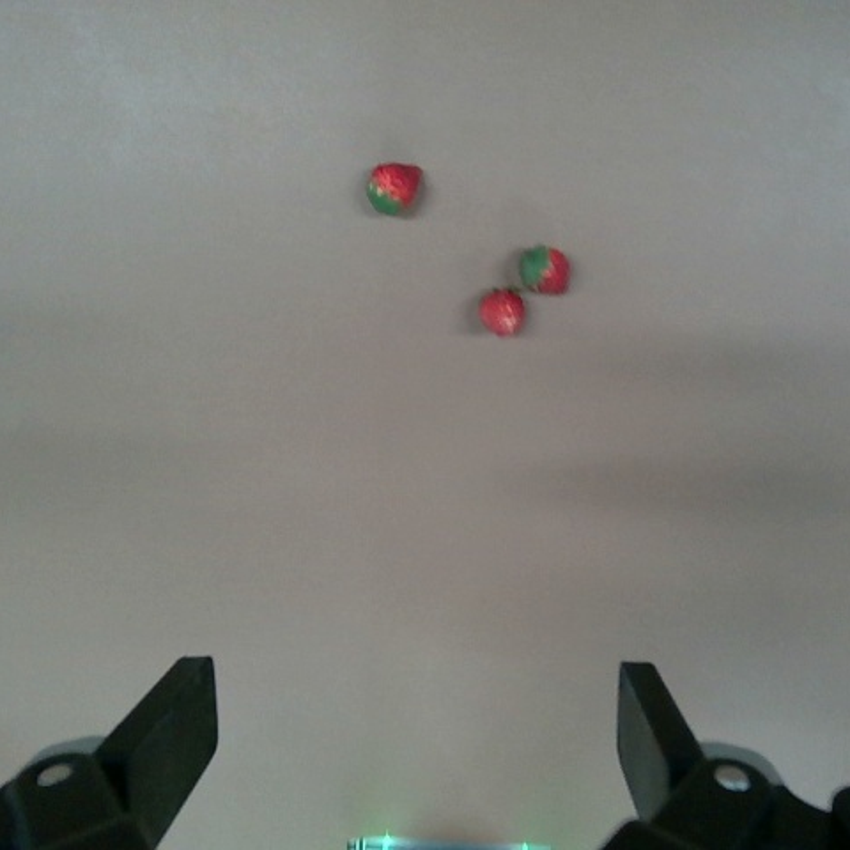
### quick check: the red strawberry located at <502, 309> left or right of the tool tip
right

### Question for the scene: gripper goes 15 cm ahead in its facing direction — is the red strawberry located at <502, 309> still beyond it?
Yes

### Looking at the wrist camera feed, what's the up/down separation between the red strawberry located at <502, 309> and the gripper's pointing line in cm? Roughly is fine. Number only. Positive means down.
-10

